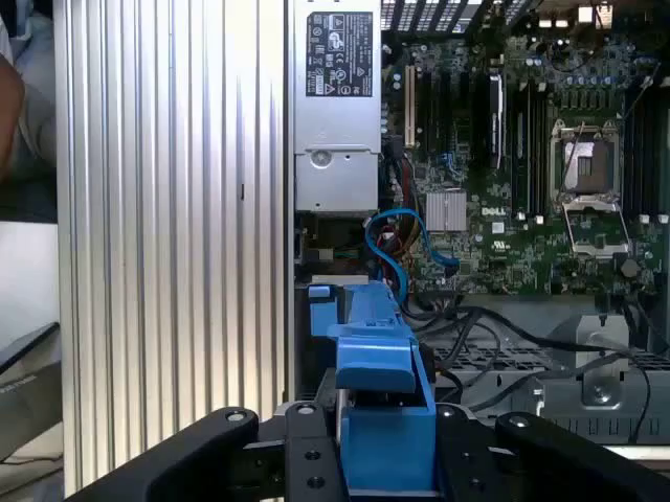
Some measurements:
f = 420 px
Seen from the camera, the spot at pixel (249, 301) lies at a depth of 48.1 cm.
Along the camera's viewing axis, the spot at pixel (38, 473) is 63.6 cm out.
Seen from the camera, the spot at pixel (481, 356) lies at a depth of 43.5 cm.
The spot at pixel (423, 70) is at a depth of 44.6 cm.
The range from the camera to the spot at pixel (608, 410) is 38.4 cm.
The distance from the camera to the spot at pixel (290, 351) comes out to 31.5 cm.
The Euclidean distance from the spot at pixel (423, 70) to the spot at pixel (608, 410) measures 38.6 cm.
